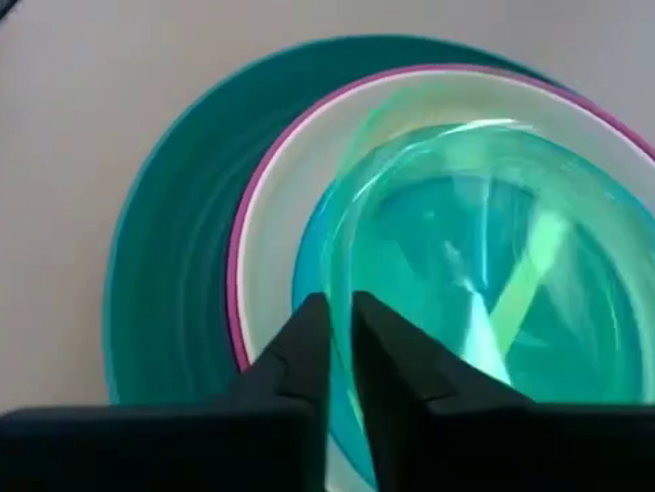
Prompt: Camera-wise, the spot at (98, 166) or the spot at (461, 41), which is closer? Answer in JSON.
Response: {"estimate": "spot at (98, 166)"}

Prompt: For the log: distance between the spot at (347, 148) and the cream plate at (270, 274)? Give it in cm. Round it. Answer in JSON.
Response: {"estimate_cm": 6}

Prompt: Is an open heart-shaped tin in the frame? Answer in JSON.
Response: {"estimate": false}

